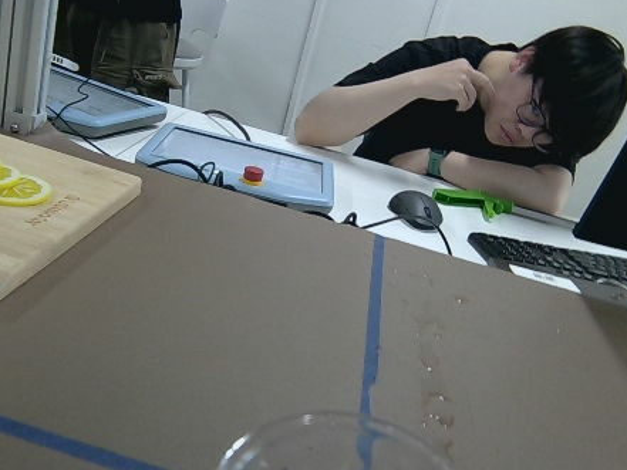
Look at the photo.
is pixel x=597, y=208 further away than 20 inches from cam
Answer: yep
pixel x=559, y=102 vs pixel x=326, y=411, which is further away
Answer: pixel x=559, y=102
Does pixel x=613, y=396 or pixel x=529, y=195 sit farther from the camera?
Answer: pixel x=529, y=195
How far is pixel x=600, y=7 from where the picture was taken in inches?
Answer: approximately 92.3 inches
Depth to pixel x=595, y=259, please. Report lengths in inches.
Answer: approximately 42.3 inches
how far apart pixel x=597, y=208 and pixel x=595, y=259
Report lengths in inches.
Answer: approximately 15.6 inches
